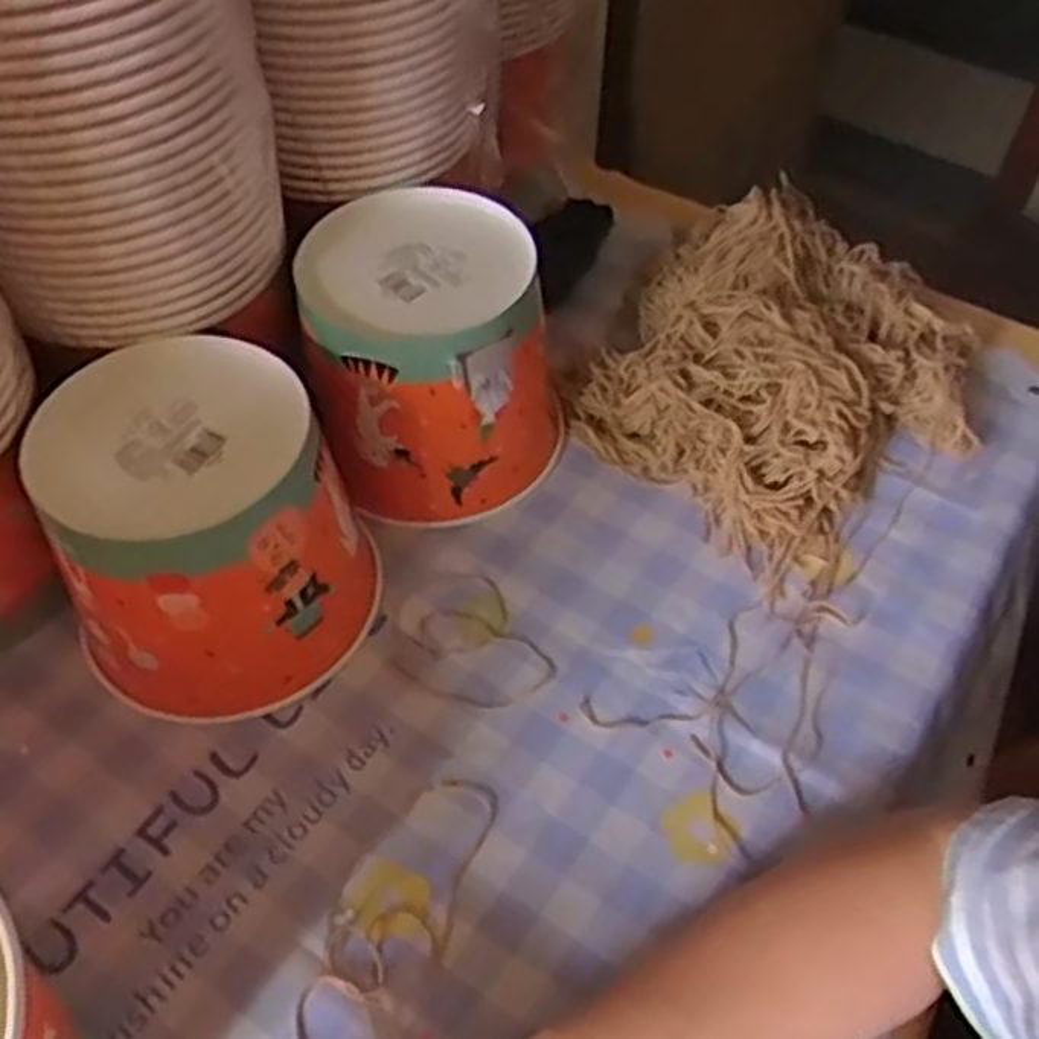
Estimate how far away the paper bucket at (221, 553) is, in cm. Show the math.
Opposite edges: (123, 348), (277, 707)
Real size ≈ 19.8 cm
Apparent size = √((277 - 123)² + (707 - 348)²) = 391 px
Focal length ≈ 980 px
Distance from the camera = focal length · real size / apparent size = 980 · 19.8 / 391 = 49.6 cm
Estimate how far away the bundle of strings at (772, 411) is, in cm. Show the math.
Opposite edges: (694, 229), (971, 452)
Real size ≈ 22.6 cm
Apparent size = √((971 - 694)² + (452 - 229)²) = 356 px
Distance from the camera = focal length · real size / apparent size = 980 · 22.6 / 356 = 62.2 cm
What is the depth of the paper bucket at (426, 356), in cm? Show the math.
Opposite edges: (426, 186), (426, 527)
Real size ≈ 19.8 cm
Apparent size = 527 - 186 = 341 px
Distance from the camera = focal length · real size / apparent size = 980 · 19.8 / 341 = 56.9 cm
